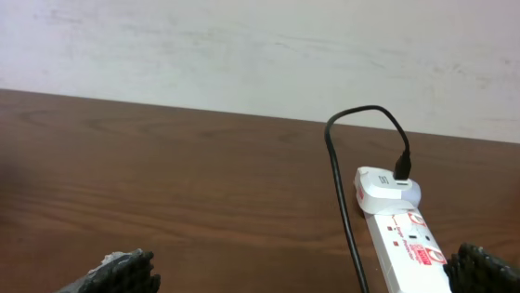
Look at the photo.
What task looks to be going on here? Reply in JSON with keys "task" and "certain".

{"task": "possibly plugging in or handling an electrical device", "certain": false}

Lateral shift needed to align the end effector with the spot at pixel (409, 246), in inches? Number only. Use signs: + is right.

4.6

Question for the scene: gripper goes 9.3 in ahead in its facing direction — is the spot at pixel (409, 246) still beyond it? Answer yes or no.

No.

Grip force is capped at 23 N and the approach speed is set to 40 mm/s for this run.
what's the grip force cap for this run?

The grip force is capped at 23 N.

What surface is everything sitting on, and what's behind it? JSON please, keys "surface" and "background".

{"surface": "brown wood-grain tabletop", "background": "plain pale wall"}

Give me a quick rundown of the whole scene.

A brown wood-grain table stands against a plain pale wall. On the right is a long white object with red markings and a white block at its far end, with a black cable running into the block. Dark gripper tips show at the lower left and right edges, with a small pale item by the left one.

What's the straight-line gap from fingertip to the spot at pixel (385, 189), in inches? Number only.

10.7

